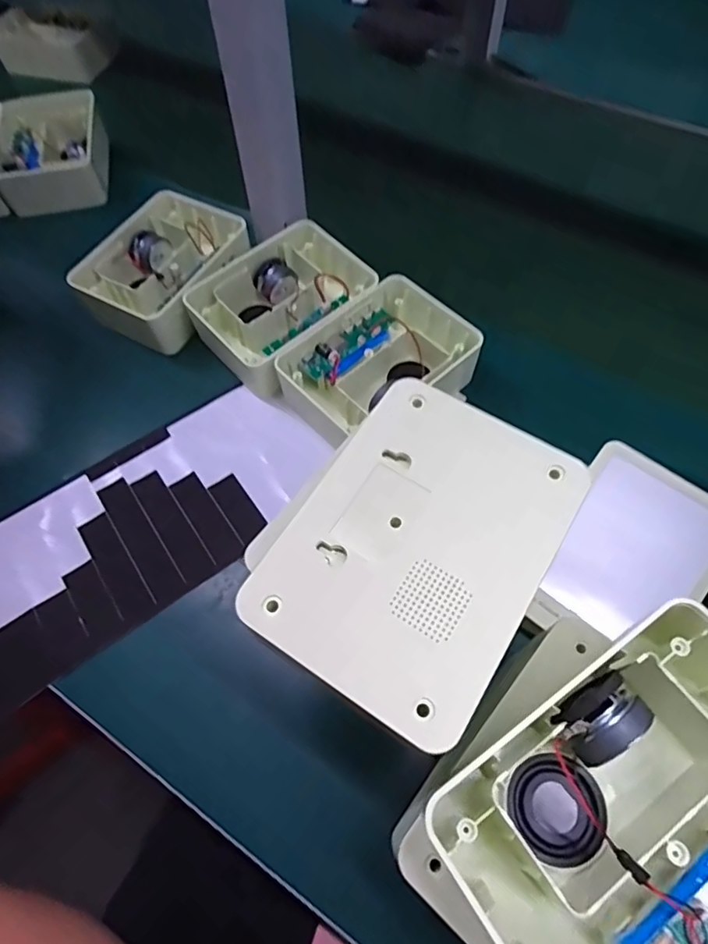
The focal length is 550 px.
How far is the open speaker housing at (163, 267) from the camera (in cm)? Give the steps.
Edge pixels: (198, 200), (114, 331)
Physical span ≈ 14.8 cm
Span in the image = √((198 - 114)² + (331 - 200)²) = 156 px
Depth = focal length · physical span / span in the image = 550 · 14.8 / 156 = 52.2 cm
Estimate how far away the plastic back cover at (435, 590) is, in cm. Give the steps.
Edge pixels: (487, 413), (339, 694)
Physical span ≈ 13.6 cm
Span in the image = √((487 - 339)² + (694 - 413)²) = 318 px
Depth = focal length · physical span / span in the image = 550 · 13.6 / 318 = 23.5 cm
